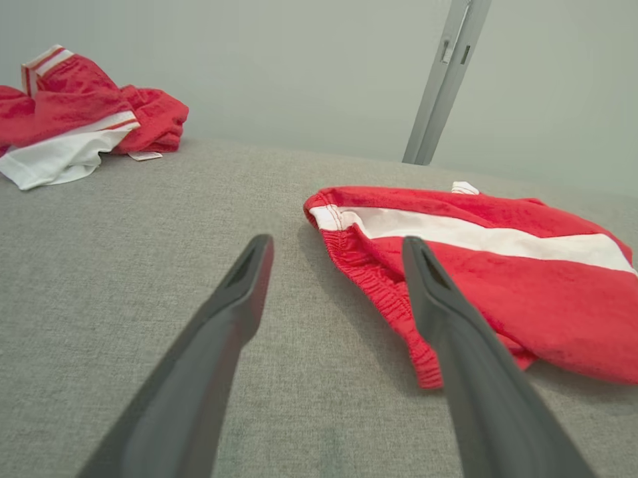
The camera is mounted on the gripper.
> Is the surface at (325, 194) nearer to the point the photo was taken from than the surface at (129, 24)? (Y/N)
Y
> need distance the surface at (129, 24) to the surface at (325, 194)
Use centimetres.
60.2 centimeters
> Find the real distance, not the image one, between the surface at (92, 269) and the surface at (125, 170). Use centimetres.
14.0 centimeters
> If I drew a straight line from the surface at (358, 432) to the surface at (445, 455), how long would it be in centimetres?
4.6 centimeters
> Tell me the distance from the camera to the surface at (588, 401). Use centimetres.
19.8 centimeters
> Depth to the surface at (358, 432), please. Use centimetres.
17.0 centimeters
